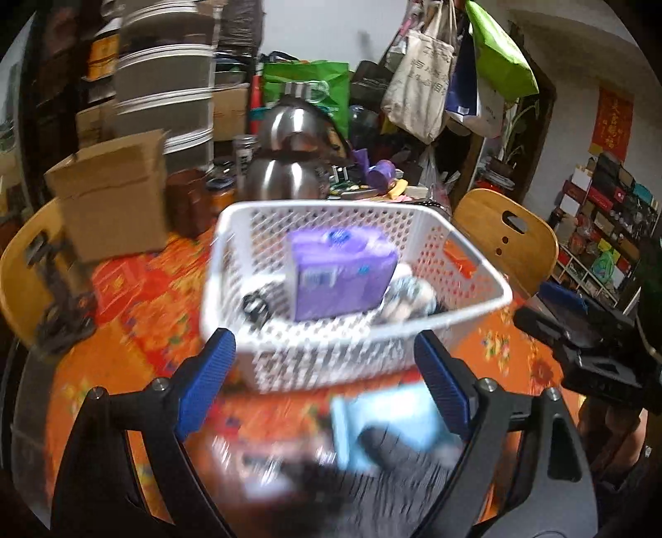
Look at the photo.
Query: I want to know how far the orange patterned tablecloth @ <137, 315> is from the cardboard box @ <112, 195>. Use mm.
Result: 196 millimeters
Query: What's the depth of the white basket @ <356, 290> in this frame, in mm?
Result: 294 millimeters
Query: If you measured straight from the light-blue pack @ <385, 418> to the surface at <219, 248> with a ruler, what would you get, in mm?
Result: 218 millimeters
Query: Roughly how far is the purple soft pack @ <341, 275> from the white basket @ <356, 290> in the actual scene, in mm?
Result: 35 millimeters
Query: From the surface at <153, 397>, how far is the surface at <532, 256>, in mm?
Result: 881 millimeters
Query: what depth is the orange patterned tablecloth @ <137, 315> at
Use mm.
Result: 282 millimeters
